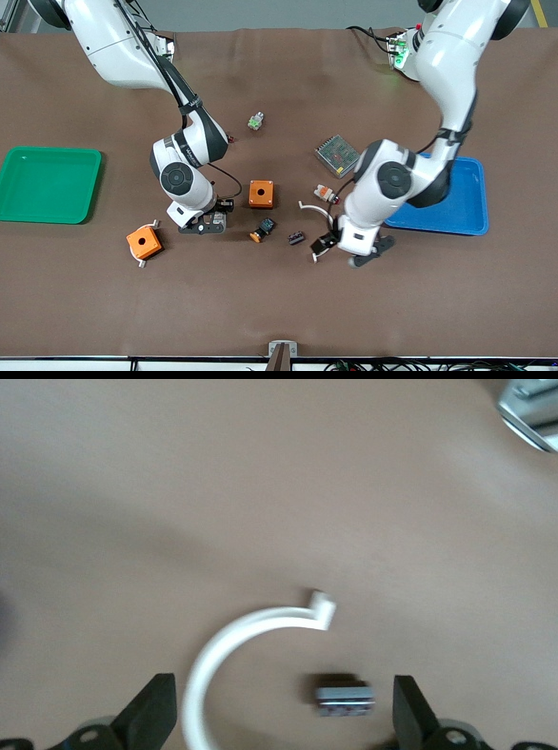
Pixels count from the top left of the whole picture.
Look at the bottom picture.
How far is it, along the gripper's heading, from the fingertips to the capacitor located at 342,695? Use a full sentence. In the gripper's forward direction, the gap from the tips to the capacitor located at 342,695 measures 14.0 centimeters.
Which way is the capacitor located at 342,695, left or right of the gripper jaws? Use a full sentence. To reach the capacitor located at 342,695, the hand has to go right.
